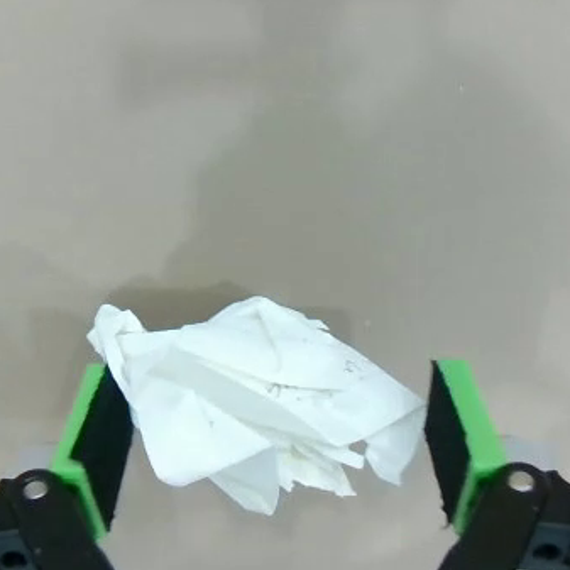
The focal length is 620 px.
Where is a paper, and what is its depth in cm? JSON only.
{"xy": [249, 400], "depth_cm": 12.1}
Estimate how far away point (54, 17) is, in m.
0.146
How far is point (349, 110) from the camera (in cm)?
15.6
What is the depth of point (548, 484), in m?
0.094
